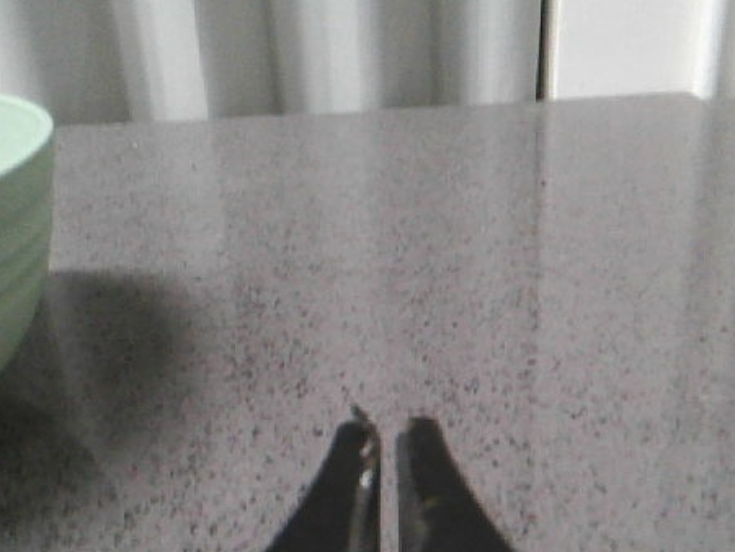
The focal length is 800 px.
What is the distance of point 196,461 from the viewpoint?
10.00 inches

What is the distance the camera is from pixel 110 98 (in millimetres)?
675

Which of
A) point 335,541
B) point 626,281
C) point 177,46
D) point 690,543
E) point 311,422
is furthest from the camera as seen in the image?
point 177,46

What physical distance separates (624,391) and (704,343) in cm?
4.7

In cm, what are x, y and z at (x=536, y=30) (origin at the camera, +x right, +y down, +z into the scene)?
(13.4, -19.5, 63.0)

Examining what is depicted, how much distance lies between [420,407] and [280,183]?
25.4 cm

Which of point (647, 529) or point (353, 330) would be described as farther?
point (353, 330)

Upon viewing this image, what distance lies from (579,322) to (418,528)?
0.250 m

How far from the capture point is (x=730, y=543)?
211 mm

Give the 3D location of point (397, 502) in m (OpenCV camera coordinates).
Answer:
(0.003, 0.025, 0.089)

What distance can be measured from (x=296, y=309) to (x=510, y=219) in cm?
14.1

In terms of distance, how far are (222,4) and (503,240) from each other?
1.146 ft

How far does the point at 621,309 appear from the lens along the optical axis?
328 mm

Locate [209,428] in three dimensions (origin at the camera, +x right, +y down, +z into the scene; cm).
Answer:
(-5.2, 5.1, 26.9)

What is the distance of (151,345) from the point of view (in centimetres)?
32.1

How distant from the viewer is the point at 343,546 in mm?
80

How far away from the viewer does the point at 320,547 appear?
0.081 m

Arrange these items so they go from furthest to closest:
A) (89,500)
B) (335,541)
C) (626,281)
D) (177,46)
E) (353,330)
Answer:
(177,46)
(626,281)
(353,330)
(89,500)
(335,541)

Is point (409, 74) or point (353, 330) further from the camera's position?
point (409, 74)

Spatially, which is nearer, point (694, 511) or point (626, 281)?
point (694, 511)

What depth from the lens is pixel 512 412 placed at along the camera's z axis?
0.880 ft

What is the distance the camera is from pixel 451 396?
278 millimetres

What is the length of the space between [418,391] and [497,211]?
0.178 m
